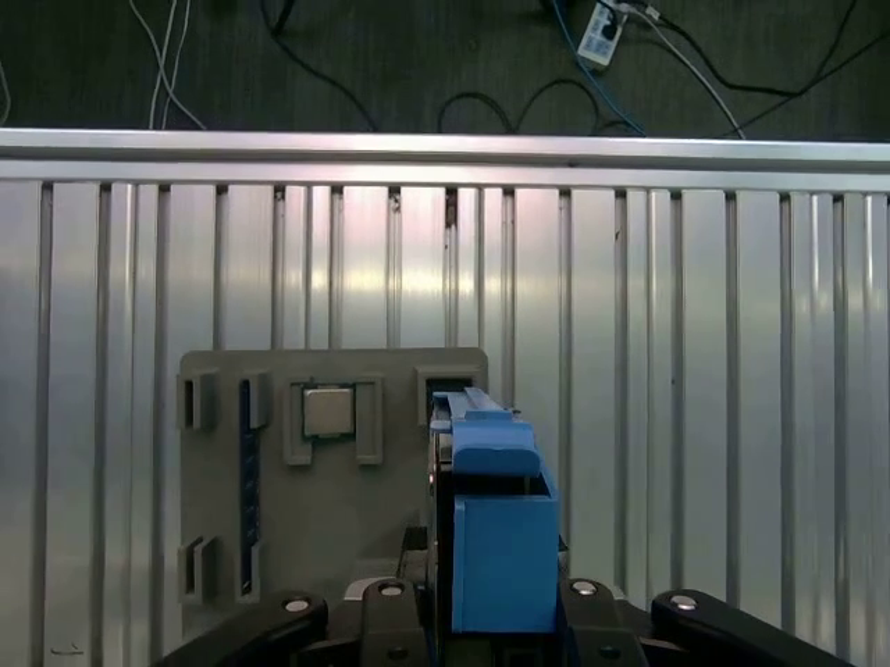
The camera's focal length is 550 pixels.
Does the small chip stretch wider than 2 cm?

yes

